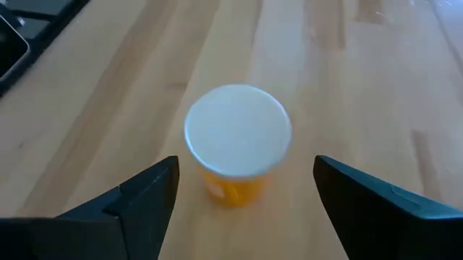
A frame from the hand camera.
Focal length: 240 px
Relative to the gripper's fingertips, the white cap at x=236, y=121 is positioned 0 in left, 1 in up and 0 in forward.
